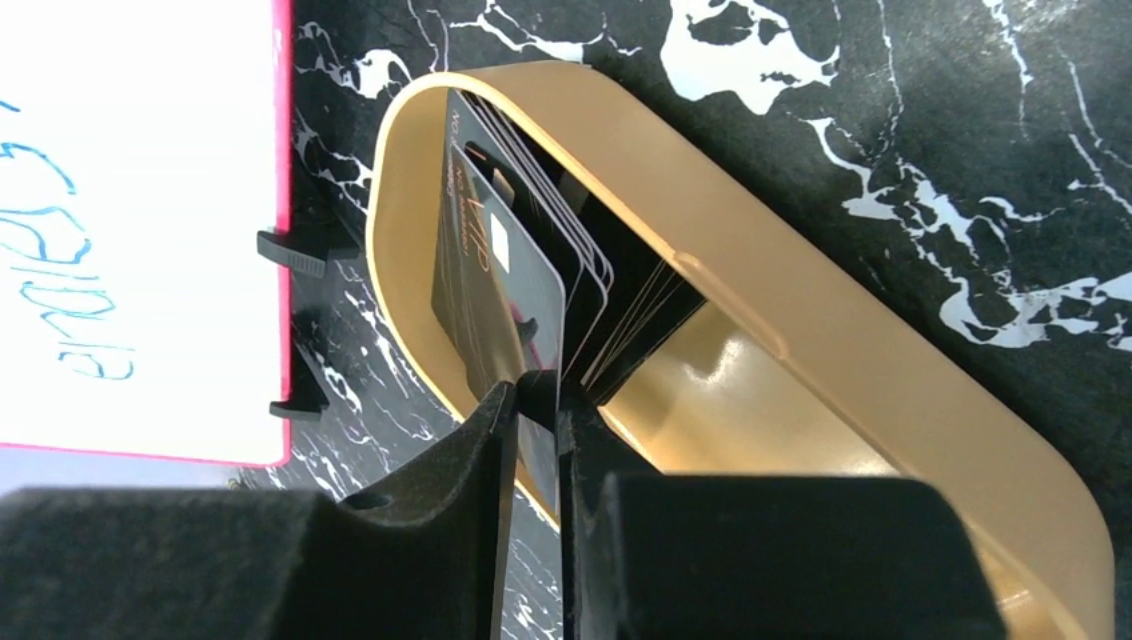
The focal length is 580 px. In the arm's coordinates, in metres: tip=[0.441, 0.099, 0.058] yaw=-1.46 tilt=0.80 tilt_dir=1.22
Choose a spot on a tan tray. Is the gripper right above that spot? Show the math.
Tan tray: pixel (737, 416)
Spot straight below the gripper: (636, 329)
Offset right in the picture ~ 0.038 m
Offset up in the picture ~ -0.011 m
Picture right, in the arm's axes = (cos(yaw), sin(yaw)) = (cos(-1.46), sin(-1.46)) = (0.111, -0.994)
Picture up, in the arm's axes = (-sin(yaw), cos(yaw)) = (0.994, 0.111)
Move = offset right * picture right + offset up * picture up = 0.038 * (0.111, -0.994) + (-0.011) * (0.994, 0.111) = (-0.007, -0.039) m
Target = tip + move = (0.441, 0.099) + (-0.007, -0.039) = (0.434, 0.060) m
Length of the move = sqrt((-0.007)**2 + (-0.039)**2) = 0.040 m
Lined up (within 0.02 m)? 0.040 >= 0.02, so no
